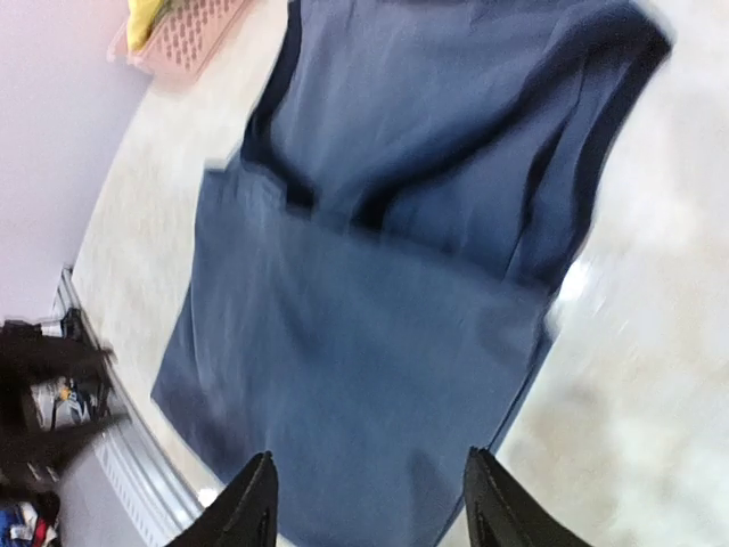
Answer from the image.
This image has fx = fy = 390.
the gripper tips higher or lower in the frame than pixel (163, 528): Higher.
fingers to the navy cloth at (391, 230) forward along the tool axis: 15 cm.
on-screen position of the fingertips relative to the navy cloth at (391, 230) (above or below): Below.
